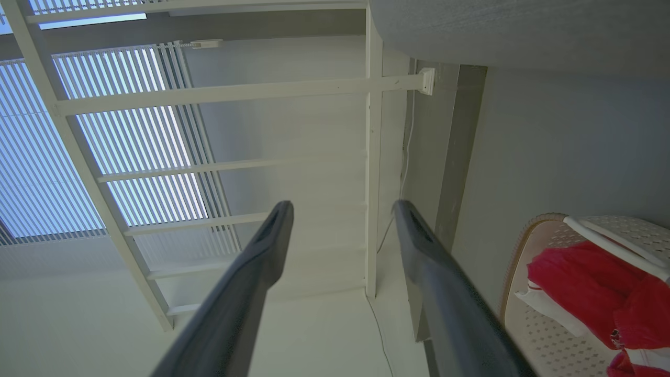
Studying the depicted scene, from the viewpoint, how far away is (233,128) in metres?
0.955

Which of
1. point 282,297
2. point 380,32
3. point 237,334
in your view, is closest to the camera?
point 237,334

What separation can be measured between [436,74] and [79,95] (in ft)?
3.436

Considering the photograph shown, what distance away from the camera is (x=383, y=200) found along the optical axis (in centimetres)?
117.7

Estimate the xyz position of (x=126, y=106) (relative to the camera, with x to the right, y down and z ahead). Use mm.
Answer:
(-544, -213, 654)

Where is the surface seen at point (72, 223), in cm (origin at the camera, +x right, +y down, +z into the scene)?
(-108.4, 15.0, 101.4)

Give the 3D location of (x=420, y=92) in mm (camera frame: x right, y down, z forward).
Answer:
(273, -303, 813)

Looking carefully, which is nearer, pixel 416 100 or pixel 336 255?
pixel 416 100

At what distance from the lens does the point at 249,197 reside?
3.581ft

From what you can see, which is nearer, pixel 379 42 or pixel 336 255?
pixel 379 42

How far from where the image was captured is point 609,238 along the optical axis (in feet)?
0.926

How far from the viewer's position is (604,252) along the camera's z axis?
307 mm

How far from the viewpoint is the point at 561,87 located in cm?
43.1

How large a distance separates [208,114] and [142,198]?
14.81 inches

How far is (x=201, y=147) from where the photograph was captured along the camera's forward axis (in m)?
0.837

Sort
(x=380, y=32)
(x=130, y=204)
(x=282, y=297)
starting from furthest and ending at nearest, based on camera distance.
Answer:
(x=282, y=297)
(x=130, y=204)
(x=380, y=32)

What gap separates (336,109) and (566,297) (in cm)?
84.6

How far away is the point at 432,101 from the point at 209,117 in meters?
0.760

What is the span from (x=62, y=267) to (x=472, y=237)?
168.5 centimetres

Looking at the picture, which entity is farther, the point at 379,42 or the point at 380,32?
the point at 379,42

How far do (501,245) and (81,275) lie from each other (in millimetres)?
1635

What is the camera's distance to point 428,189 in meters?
0.826

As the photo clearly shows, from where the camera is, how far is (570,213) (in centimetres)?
44.4
